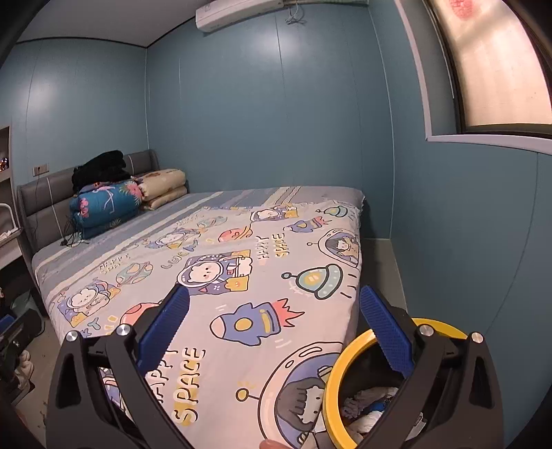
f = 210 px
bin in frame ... Yes
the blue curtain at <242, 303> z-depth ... Not in this picture
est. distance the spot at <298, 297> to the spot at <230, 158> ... 1745 mm
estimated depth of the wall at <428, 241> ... 750 mm
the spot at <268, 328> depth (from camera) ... 421 mm
